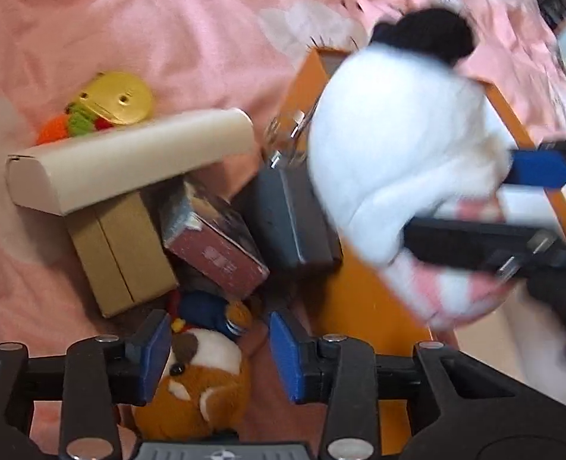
### Of the flat case at (289, 216) and pixel (543, 65), which sits deeper in the scene?
pixel (543, 65)

### Of the dog toy at (200, 380) and the round toy at (107, 109), which sits deeper in the scene?
round toy

### Of pixel (565, 156) and the open box at (369, 299), which sits deeper in the scene?
open box at (369, 299)

### Give me the depth of the small card box at (211, 237). Use meters.
0.224

### In this image, which is closer: the paper box at (122, 255) or pixel (246, 198)?
paper box at (122, 255)

